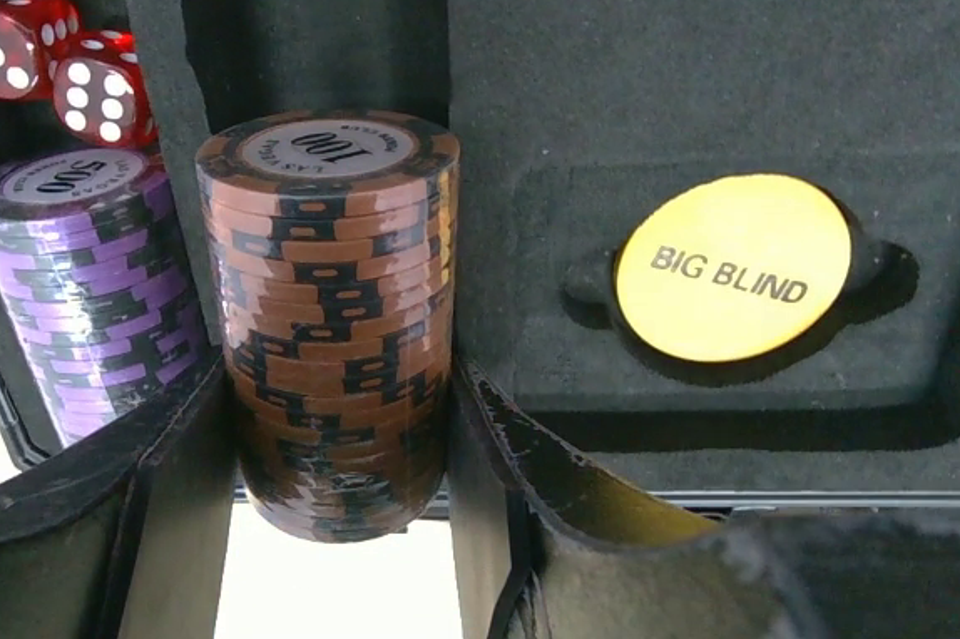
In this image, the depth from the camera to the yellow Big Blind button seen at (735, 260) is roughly 15.1 centimetres.
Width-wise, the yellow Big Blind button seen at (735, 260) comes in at 4.8 centimetres.
